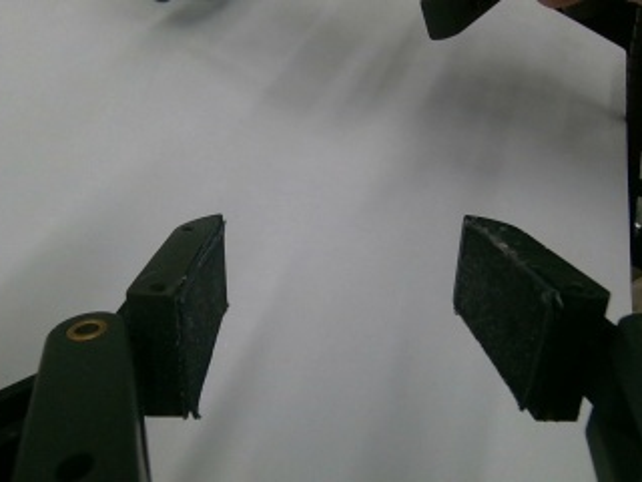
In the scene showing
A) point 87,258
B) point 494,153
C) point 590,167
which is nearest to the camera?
point 87,258

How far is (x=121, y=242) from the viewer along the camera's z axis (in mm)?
185

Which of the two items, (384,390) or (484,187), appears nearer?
(384,390)

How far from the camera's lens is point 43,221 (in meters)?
0.18

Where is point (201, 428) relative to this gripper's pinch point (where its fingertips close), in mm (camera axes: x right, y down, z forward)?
(-49, 68, 49)

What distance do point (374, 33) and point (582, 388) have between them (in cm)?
29.3

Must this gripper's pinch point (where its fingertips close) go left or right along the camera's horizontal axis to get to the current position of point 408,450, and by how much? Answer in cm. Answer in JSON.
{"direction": "right", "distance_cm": 3.2}

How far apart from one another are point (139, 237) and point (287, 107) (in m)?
0.12

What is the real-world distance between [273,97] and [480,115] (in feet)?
0.48

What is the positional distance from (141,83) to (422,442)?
22.4 centimetres

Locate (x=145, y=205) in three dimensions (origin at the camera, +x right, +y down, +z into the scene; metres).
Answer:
(-0.081, -0.016, 0.196)

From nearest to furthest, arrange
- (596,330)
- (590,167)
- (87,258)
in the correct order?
(596,330) → (87,258) → (590,167)

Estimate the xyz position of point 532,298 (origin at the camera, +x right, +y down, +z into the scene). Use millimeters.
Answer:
(37, 10, 78)

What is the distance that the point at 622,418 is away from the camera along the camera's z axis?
0.06 m

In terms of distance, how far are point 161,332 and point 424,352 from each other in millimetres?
160

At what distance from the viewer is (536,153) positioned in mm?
304

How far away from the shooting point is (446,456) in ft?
0.61

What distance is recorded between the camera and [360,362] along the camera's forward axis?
0.635 ft

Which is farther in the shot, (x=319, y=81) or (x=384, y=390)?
(x=319, y=81)

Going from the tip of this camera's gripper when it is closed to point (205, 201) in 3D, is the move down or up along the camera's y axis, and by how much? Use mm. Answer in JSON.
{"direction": "up", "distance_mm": 21}

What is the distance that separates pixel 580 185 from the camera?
0.30 meters

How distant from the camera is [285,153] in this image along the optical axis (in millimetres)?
236

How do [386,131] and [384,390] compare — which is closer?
[384,390]

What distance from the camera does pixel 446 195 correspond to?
25.8 centimetres

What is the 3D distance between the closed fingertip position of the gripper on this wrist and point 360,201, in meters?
0.13

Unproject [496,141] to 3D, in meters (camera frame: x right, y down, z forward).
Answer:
(0.117, -0.066, 0.296)

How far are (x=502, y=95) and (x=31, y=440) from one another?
348 millimetres
